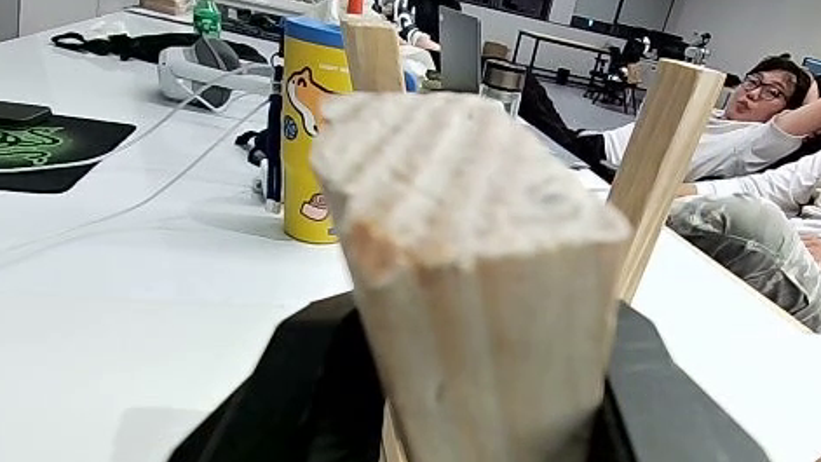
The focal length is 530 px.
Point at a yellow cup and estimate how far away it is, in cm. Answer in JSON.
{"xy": [318, 74], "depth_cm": 46.6}
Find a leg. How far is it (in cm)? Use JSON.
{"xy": [743, 234], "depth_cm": 96.1}
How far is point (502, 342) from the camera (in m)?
0.062
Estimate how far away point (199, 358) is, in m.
0.357
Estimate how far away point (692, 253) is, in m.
0.751
